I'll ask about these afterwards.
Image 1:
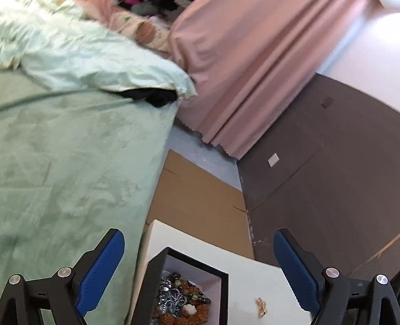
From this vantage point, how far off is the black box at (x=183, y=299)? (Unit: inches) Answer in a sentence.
From where the picture was taken, the black box at (x=183, y=299) is about 8.2 inches away.

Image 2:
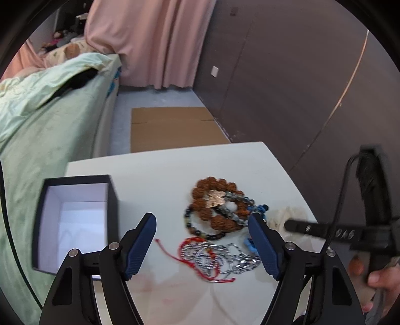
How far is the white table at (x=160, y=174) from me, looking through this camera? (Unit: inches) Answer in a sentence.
The scene depth at the white table at (x=160, y=174) is 9.5 inches.

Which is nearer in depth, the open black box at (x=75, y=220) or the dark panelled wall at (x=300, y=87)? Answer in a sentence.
The nearer to the camera, of the open black box at (x=75, y=220) and the dark panelled wall at (x=300, y=87), is the open black box.

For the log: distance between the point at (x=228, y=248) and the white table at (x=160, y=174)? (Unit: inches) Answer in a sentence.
The distance separating the point at (x=228, y=248) and the white table at (x=160, y=174) is roughly 6.0 inches.

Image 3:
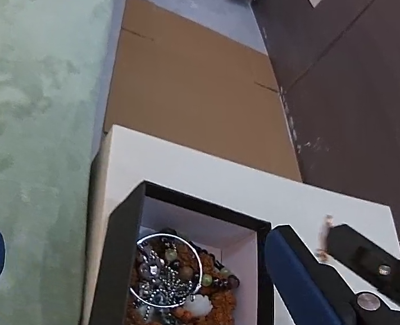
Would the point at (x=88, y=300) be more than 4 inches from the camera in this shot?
Yes

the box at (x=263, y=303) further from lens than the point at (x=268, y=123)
No

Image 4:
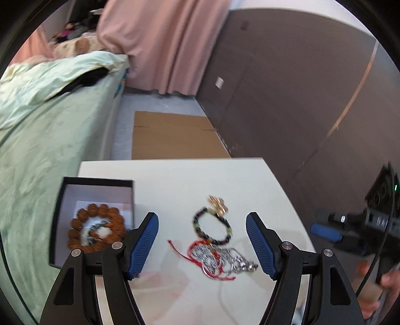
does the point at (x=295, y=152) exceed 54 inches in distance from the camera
No

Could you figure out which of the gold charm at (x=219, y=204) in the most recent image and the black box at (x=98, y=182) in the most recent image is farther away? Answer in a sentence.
In terms of distance to the camera, between the gold charm at (x=219, y=204) in the most recent image and the black box at (x=98, y=182) in the most recent image the larger belongs to the gold charm.

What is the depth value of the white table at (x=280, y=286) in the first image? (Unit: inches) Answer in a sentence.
In camera coordinates, the white table at (x=280, y=286) in the first image has a depth of 14.6 inches.

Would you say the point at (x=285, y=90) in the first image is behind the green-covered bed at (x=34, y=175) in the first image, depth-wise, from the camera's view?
Yes

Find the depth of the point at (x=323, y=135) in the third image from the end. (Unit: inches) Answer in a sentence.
From the lens, the point at (x=323, y=135) in the third image from the end is about 18.1 inches away.

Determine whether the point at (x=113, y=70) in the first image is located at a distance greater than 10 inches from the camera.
Yes

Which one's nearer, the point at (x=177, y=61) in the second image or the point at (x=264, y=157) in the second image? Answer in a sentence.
Of the point at (x=177, y=61) in the second image and the point at (x=264, y=157) in the second image, the lower depth value goes to the point at (x=264, y=157) in the second image.

